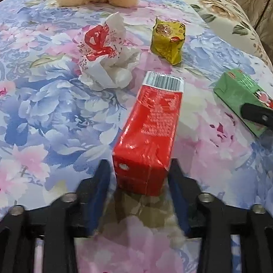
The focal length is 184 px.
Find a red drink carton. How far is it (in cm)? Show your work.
Position in the image: (149, 139)
Opposite edges: (122, 128), (174, 139)
Span in pixels = sqrt((174 - 122)**2 + (139 - 128)**2) = 53 px
Real span ~ 3.1 cm
Depth = focal length * real span / span in pixels = 184 * 3.1 / 53 = 10.8 cm
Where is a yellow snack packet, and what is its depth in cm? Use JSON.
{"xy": [169, 41], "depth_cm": 22.1}
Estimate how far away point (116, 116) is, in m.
0.166
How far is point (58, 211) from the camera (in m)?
0.065
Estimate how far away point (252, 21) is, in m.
1.252
